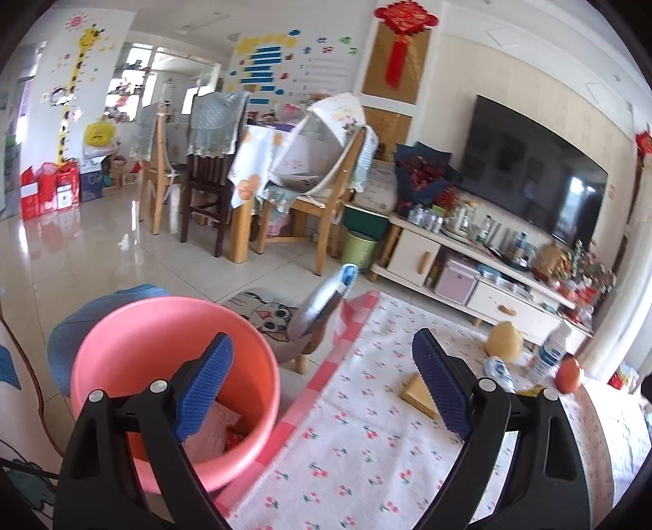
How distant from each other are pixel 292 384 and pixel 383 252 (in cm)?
103.0

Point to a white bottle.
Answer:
[549, 354]

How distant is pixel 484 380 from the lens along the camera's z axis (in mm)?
68

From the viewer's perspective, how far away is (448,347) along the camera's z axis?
394 mm

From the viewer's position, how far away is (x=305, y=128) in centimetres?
126.4

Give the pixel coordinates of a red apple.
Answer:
(570, 373)

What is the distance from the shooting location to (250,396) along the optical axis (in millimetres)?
272

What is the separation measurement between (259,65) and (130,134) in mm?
1858

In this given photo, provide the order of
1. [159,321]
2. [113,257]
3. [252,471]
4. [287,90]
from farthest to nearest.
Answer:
[287,90] > [113,257] > [159,321] > [252,471]

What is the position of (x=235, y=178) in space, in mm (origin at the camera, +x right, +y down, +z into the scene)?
(-416, -422, 1103)

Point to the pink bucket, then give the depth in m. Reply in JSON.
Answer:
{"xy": [123, 338], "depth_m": 0.215}

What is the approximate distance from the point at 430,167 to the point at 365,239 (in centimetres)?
62.8

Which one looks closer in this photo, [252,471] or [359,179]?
[252,471]

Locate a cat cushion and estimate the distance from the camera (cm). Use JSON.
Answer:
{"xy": [265, 313], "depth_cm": 66.5}

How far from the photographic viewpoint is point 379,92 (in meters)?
1.446

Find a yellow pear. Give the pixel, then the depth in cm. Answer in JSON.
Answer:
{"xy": [505, 340], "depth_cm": 35.6}

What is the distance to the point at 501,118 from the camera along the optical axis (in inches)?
43.44

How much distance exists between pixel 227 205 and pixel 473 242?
1485 millimetres

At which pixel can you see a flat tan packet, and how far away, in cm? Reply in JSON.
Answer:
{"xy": [415, 396], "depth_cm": 27.0}

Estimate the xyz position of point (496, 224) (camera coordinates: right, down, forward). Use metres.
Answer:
(1.202, -0.285, 1.398)

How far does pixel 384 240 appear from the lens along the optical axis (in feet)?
5.142

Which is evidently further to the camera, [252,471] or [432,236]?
[432,236]

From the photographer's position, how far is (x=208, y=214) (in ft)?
4.458
